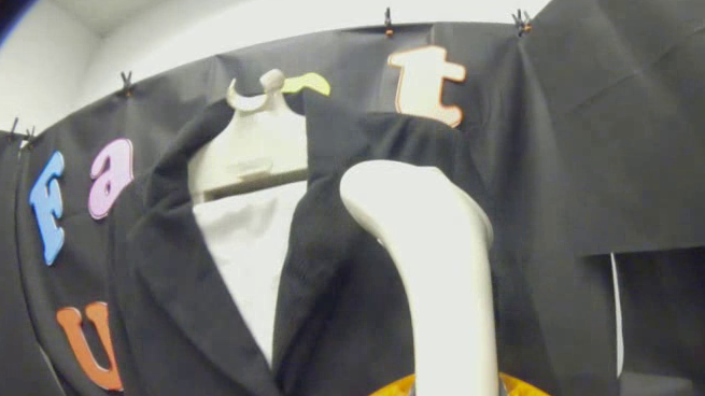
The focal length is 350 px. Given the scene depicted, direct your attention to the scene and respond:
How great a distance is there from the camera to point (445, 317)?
111 mm

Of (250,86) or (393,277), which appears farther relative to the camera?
(250,86)

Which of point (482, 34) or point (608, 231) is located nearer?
point (608, 231)

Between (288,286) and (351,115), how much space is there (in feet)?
0.61

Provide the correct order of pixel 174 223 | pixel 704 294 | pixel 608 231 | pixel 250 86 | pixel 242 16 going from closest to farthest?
pixel 174 223
pixel 704 294
pixel 608 231
pixel 250 86
pixel 242 16

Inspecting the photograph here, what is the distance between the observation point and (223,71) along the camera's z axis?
84.0 centimetres

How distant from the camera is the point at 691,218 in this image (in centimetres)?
34.4

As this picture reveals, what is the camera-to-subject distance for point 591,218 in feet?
2.00

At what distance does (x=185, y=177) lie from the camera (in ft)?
1.06

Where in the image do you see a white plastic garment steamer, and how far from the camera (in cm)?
[437,320], 11.2 cm

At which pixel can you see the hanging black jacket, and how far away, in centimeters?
(216, 320), 25.3 centimeters

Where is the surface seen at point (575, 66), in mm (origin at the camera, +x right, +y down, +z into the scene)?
(456, -361, 603)

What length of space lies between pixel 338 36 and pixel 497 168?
604 mm

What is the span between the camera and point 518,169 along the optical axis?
823 mm

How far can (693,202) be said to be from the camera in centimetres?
33.7

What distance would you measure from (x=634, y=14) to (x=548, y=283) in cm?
72.6

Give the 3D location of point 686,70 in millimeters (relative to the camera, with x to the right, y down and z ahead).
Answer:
(474, -262, 309)

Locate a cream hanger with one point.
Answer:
(254, 142)

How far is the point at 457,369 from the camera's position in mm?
98

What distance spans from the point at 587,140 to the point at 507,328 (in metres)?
0.57
